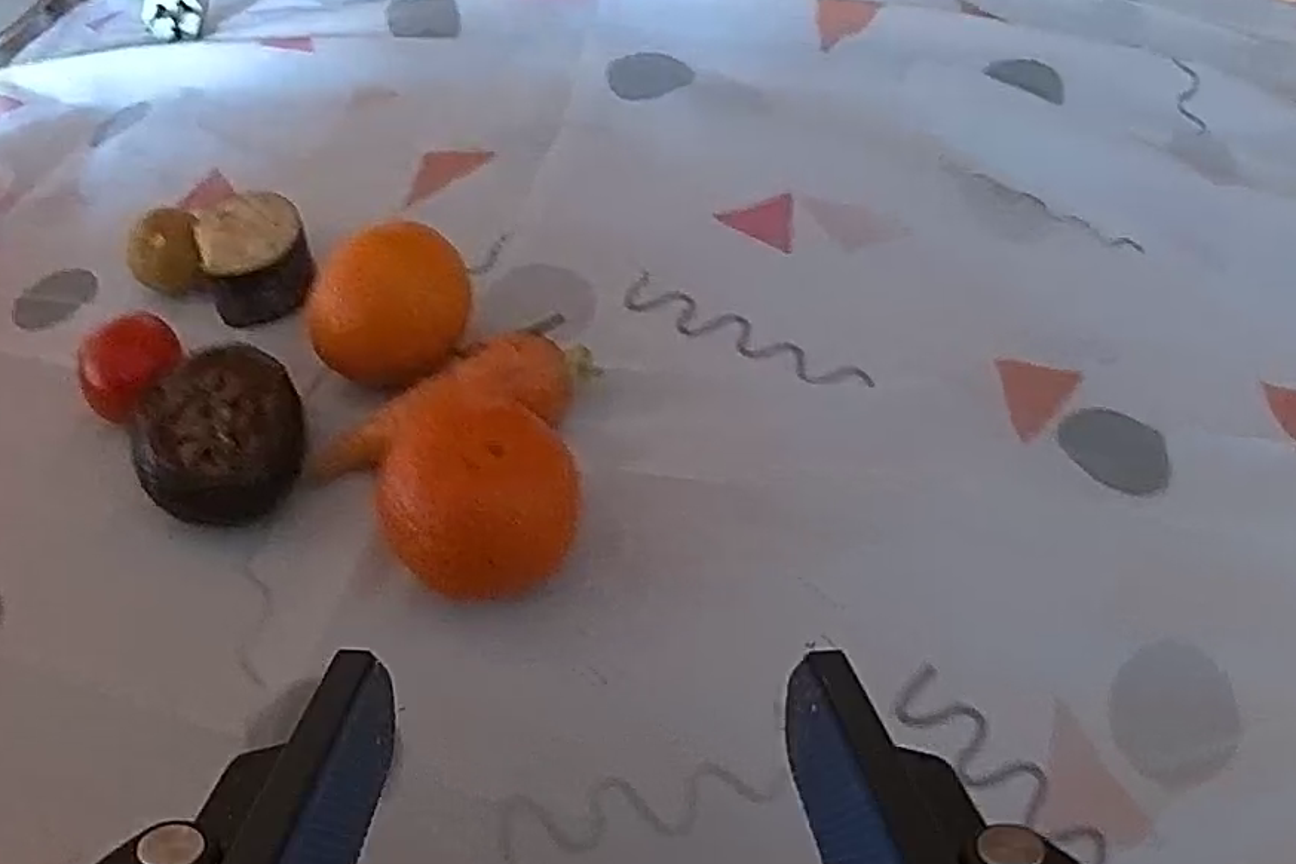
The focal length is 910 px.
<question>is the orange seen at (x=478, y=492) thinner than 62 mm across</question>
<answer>yes</answer>
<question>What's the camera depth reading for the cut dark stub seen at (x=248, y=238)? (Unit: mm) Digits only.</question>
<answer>229</answer>
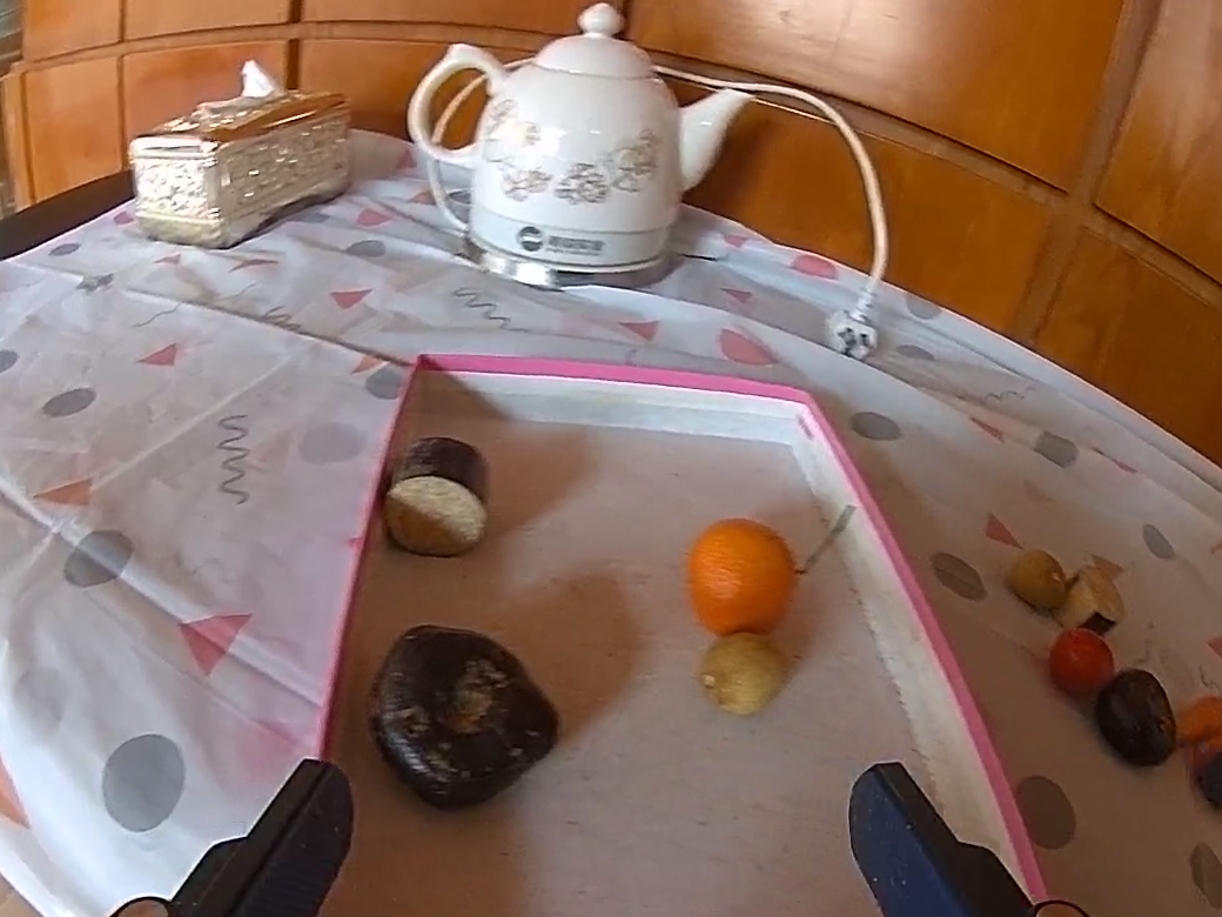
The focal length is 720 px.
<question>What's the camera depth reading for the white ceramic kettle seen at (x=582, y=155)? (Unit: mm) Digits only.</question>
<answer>393</answer>
